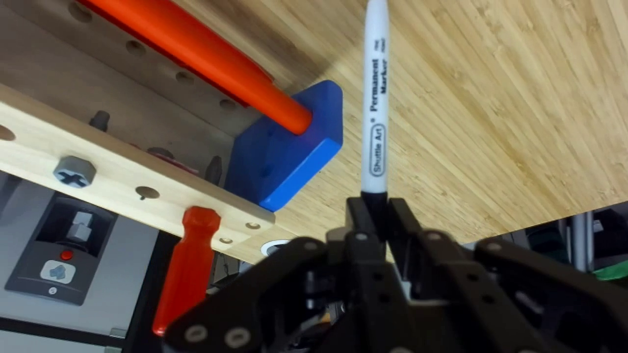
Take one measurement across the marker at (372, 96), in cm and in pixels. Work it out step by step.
Actual span ≈ 1.1 cm
Edges: (363, 96), (387, 97)
Span in pixels = √((387 - 363)² + (97 - 96)²) = 24 px
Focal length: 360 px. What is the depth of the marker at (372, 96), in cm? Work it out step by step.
Depth = focal length · actual span / span in pixels = 360 · 1.1 / 24 = 16.5 cm
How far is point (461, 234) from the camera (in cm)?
52.2
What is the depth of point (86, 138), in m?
0.188
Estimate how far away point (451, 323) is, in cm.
8.9
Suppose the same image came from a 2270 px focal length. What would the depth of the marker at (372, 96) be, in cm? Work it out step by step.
Depth = focal length · actual span / span in pixels = 2270 · 1.1 / 24 = 104.0 cm
